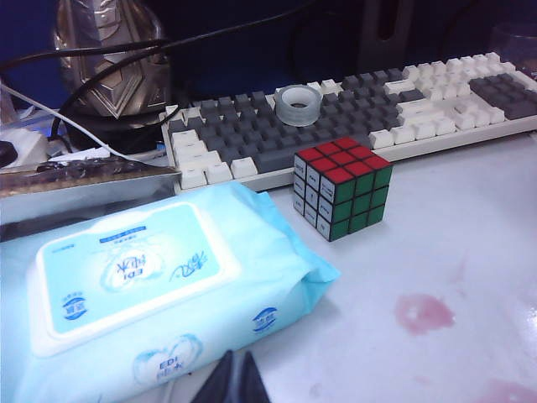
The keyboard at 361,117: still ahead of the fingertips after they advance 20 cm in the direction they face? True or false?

true

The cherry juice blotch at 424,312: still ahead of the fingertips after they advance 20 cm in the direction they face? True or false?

false

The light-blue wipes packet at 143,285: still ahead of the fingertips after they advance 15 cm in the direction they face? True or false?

false

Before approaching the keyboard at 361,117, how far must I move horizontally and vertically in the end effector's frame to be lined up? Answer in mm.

95 mm to the right, 36 mm down

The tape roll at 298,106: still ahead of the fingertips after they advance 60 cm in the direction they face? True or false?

false

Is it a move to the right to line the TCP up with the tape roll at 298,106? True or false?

true

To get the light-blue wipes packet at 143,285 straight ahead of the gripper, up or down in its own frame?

down

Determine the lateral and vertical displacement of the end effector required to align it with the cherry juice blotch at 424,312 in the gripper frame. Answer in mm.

107 mm to the right, 108 mm down

